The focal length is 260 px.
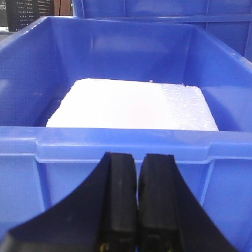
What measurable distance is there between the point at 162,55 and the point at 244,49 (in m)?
0.21

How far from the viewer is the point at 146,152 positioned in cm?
18.1

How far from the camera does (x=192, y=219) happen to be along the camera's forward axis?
0.08 metres

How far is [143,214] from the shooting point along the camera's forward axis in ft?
0.26

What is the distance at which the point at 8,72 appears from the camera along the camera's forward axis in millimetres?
360

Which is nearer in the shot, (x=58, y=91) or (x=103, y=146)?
(x=103, y=146)

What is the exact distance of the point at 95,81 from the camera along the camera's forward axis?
0.51 m

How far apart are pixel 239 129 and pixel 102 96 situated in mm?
228

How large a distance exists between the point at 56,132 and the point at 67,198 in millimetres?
110

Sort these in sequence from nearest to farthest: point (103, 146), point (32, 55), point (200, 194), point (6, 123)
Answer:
point (103, 146), point (200, 194), point (6, 123), point (32, 55)

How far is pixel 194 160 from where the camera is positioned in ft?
0.62

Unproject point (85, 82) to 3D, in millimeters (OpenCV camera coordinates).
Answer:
(-78, -85, 505)

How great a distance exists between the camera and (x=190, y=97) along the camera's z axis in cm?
46.3

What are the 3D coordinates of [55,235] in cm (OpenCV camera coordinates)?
(-1.7, 2.7, 6.6)

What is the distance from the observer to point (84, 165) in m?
0.20

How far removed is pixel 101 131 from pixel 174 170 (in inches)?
3.70

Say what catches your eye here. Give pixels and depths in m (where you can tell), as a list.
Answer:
- blue crate (126, 142): 0.176 m
- white foam slab (126, 105)

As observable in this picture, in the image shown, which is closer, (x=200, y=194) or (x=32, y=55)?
(x=200, y=194)
